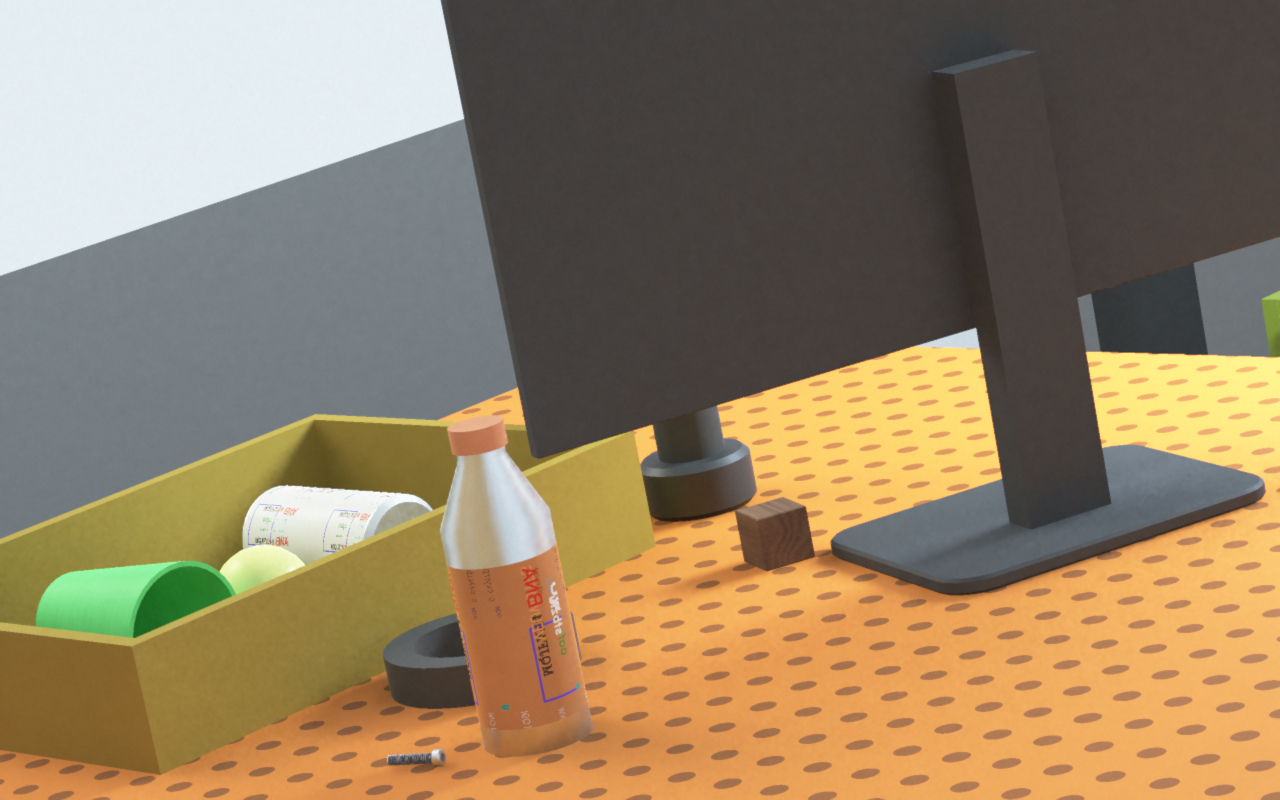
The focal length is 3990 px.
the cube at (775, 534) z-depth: 236 cm
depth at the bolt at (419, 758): 212 cm
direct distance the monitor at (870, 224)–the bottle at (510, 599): 34 cm
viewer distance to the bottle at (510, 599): 209 cm
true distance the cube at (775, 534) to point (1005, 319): 20 cm
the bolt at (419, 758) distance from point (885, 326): 38 cm
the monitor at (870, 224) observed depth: 227 cm
